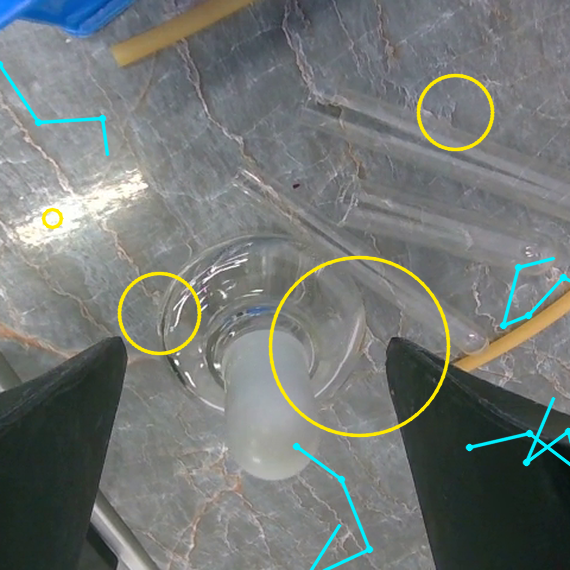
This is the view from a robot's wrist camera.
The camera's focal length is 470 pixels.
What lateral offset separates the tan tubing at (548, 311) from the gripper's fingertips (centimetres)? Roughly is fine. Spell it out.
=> Fourteen centimetres to the right.
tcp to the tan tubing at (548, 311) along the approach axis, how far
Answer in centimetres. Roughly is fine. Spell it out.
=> Six centimetres.
